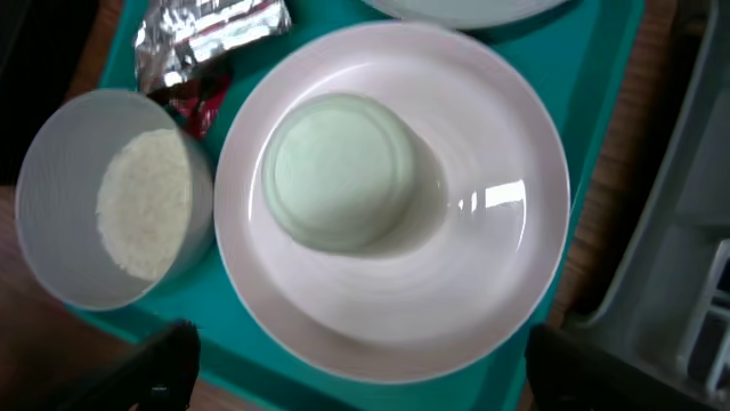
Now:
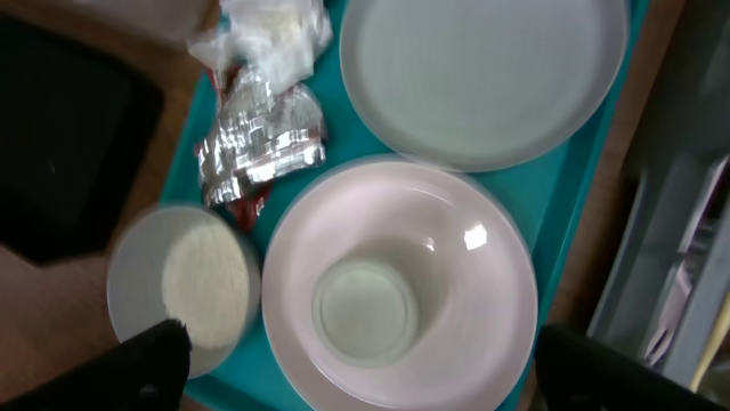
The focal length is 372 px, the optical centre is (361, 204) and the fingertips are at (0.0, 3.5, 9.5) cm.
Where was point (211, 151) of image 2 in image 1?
[149, 26]
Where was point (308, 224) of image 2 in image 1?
[274, 114]
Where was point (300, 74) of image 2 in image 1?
out of view
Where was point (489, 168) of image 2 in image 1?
[501, 22]
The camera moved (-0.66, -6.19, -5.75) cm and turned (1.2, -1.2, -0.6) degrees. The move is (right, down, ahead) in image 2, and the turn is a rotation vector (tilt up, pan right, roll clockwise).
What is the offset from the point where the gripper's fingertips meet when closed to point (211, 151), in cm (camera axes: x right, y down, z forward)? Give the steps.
Same point in image 1: (149, 26)
Lens distortion: small
Corrected for the turn = (149, 26) rotated by (-1.2, 1.2, 0.6) degrees = (163, 35)
Parallax in y = 35 − 151 = -116 px
Pixels from centre = 35 − 204 = -169 px
Depth = (focal length × move down − pixels from centre × move ahead) / parallax = (372 × (-6.19) − (-169) × (-5.75)) / (-116) = (-2302.68 − 971.75) / (-116) = -3274.43 / (-116) = 28.2 cm
Right of the camera = (x − centre x) × depth / focal length = (211 − 361) × 28.2 / 372 = -11.4 cm
Down from the camera = (y − centre y) × depth / focal length = (151 − 204) × 28.2 / 372 = -4.0 cm
From the fingertips = (right, down, depth) − fingertips = (-11.4, -4.0, 28.2) − (0.0, 3.5, 9.5) = (-11.4, -7.5, 18.7) cm
Is that point where the fingertips would close? no
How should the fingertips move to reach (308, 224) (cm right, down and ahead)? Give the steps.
Same point in image 1: (274, 114)
Lens distortion: small
Corrected for the turn = (274, 114) rotated by (-1.2, 1.2, 0.6) degrees = (283, 122)
Parallax in y = 122 − 224 = -102 px
Pixels from centre = 122 − 204 = -82 px
Depth = (focal length × move down − pixels from centre × move ahead) / parallax = (372 × (-6.19) − (-82) × (-5.75)) / (-102) = (-2302.68 − 471.5) / (-102) = -2774.18 / (-102) = 27.2 cm
Right of the camera = (x − centre x) × depth / focal length = (308 − 361) × 27.2 / 372 = -3.9 cm
Down from the camera = (y − centre y) × depth / focal length = (224 − 204) × 27.2 / 372 = 1.5 cm
From the fingertips = (right, down, depth) − fingertips = (-3.9, 1.5, 27.2) − (0.0, 3.5, 9.5) = (-3.9, -2.0, 17.7) cm
Is that point where the fingertips would close? no
